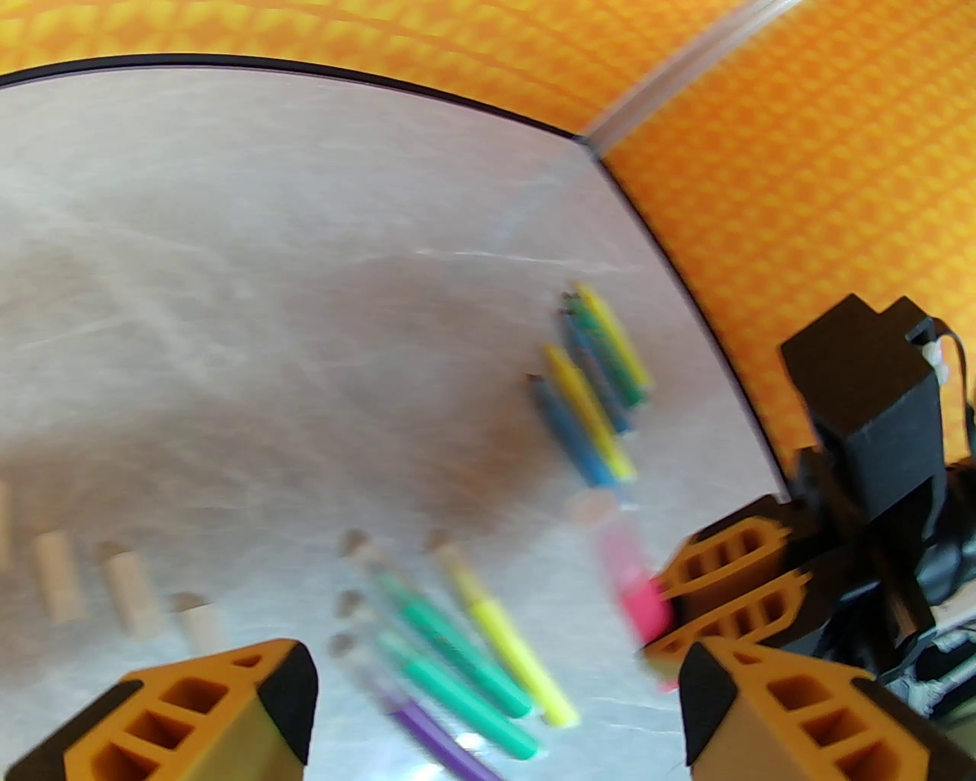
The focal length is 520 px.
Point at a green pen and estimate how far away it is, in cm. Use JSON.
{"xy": [422, 668], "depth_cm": 21.8}
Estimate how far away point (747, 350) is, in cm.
71.0
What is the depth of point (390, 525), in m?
0.255
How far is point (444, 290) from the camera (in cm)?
35.9
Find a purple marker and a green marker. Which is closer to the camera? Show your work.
Purple marker: at (364, 665), depth ≈ 21.1 cm
Green marker: at (631, 396), depth ≈ 43.7 cm
Compare the depths: 21.1 < 43.7
Closer: purple marker
